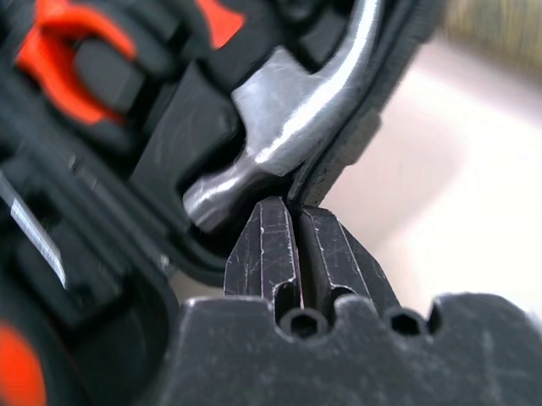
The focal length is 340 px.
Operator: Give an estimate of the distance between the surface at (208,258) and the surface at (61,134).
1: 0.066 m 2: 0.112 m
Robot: 1
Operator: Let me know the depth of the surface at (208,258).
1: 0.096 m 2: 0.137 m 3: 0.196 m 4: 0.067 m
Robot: 1
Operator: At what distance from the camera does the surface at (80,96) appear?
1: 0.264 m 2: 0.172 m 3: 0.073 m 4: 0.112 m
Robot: 4
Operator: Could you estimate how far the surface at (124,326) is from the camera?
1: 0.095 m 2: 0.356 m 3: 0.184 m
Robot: 1
